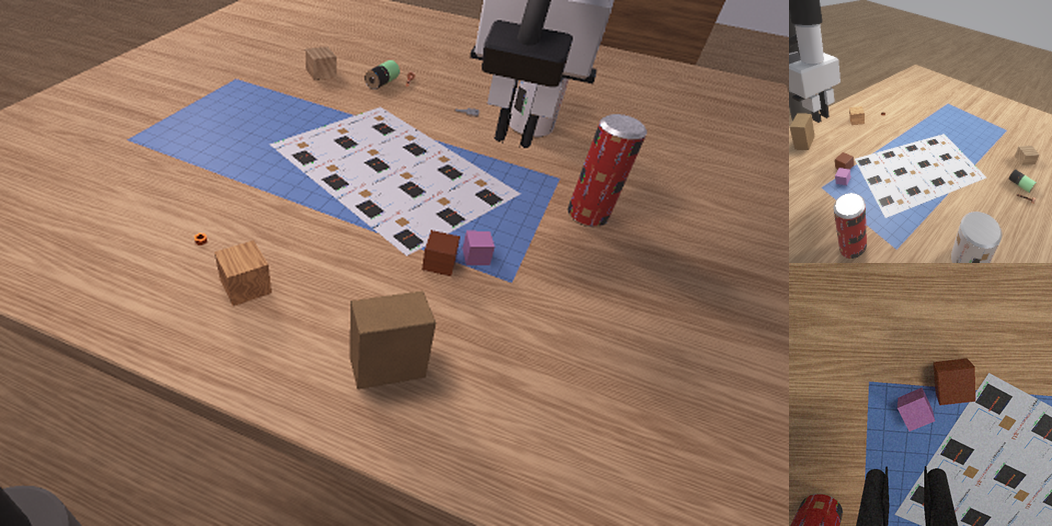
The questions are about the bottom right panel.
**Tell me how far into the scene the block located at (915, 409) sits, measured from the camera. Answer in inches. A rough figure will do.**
10 inches.

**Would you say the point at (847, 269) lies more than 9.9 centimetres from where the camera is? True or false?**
true

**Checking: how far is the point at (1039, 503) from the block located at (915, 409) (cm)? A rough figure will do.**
21 centimetres or so.

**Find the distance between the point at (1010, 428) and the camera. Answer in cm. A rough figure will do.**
Estimated at 31 centimetres.

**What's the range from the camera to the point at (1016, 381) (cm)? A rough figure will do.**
The point at (1016, 381) sits about 29 centimetres away.

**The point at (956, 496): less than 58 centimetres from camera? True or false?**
true

